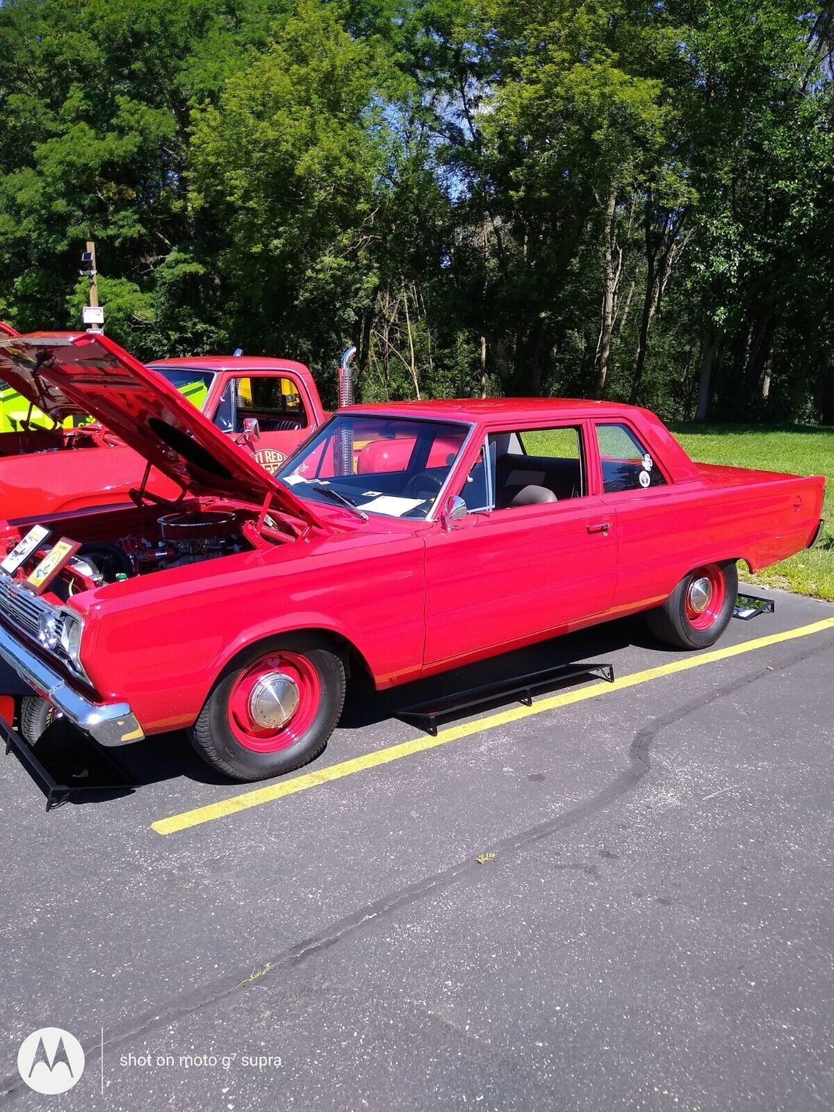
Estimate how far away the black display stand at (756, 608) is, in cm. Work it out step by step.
Edges: (734, 604), (774, 611)
True size ~ 29.6 cm
Size in the image = sqrt((774 - 734)**2 + (611 - 604)**2) = 41 px
Focal length ~ 880 px
Depth = focal length * true size / size in the image = 880 * 29.6 / 41 = 635.3 cm
